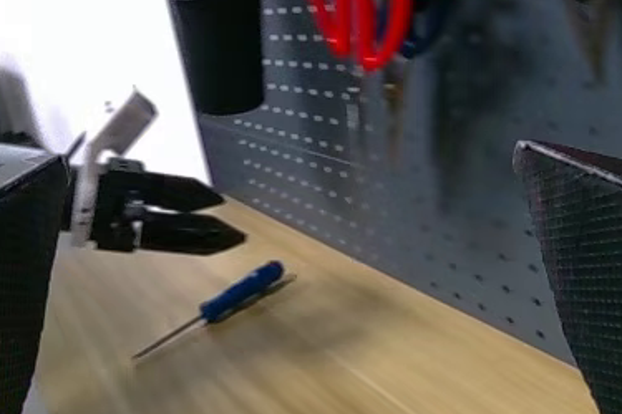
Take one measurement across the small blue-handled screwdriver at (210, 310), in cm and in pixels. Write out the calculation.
True size ≈ 14.8 cm
Edge pixels: (136, 353), (285, 269)
Size in pixels = √((285 − 136)² + (353 − 269)²) = 171 px
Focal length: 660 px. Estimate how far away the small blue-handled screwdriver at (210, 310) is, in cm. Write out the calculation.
Distance from the camera = focal length × true size ÷ size in pixels = 660 × 14.8 ÷ 171 = 57.1 cm
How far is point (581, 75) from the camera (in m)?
0.32
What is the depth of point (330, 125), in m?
0.55
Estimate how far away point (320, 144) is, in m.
0.58
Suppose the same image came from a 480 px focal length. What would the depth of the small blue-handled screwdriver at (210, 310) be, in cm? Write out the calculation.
Distance from the camera = focal length × true size ÷ size in pixels = 480 × 14.8 ÷ 171 = 41.5 cm
